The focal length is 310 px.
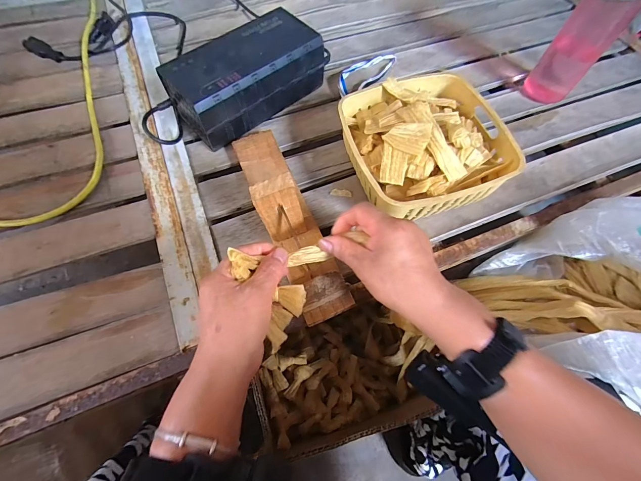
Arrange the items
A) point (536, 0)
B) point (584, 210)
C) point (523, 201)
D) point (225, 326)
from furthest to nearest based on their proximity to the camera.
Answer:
1. point (536, 0)
2. point (523, 201)
3. point (584, 210)
4. point (225, 326)

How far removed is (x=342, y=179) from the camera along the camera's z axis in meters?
0.444

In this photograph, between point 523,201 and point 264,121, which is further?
point 264,121

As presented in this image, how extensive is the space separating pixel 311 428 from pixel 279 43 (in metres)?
0.558

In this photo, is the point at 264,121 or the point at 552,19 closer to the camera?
the point at 264,121

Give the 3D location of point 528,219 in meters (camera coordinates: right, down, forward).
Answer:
(0.283, -0.029, 0.427)

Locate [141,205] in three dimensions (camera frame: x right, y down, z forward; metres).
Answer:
(-0.244, -0.047, 0.428)

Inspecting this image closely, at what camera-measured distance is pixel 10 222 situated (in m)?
0.402

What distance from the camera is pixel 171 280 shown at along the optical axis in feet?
1.257

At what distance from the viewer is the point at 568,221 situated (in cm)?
40.1

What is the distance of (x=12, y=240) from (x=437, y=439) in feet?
2.047

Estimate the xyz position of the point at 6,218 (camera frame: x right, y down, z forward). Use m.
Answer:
(-0.403, -0.028, 0.404)

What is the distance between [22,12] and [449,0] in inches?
32.29

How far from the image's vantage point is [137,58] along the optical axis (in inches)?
21.61

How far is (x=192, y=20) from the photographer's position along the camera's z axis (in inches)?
23.49

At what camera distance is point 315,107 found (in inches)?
20.23

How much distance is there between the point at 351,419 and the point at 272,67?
1.738 ft

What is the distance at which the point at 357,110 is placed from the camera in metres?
0.426

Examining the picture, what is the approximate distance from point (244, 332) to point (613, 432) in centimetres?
26.9

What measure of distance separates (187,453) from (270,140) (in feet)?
1.215

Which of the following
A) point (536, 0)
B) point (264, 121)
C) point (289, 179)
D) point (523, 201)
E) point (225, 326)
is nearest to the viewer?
point (225, 326)

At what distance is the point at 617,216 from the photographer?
37.3cm

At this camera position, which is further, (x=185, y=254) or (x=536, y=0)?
(x=536, y=0)
